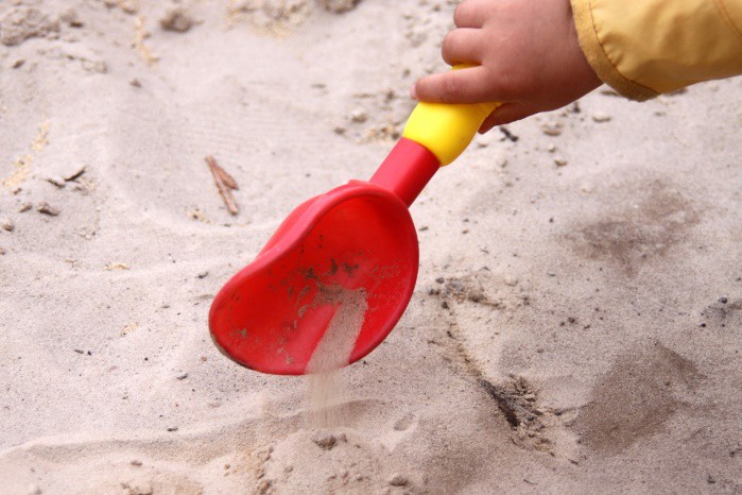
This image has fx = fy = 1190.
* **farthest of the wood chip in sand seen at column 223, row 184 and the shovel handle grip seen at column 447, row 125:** the wood chip in sand
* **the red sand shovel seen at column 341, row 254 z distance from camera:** 47.4 cm
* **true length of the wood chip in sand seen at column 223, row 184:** 3.2 cm
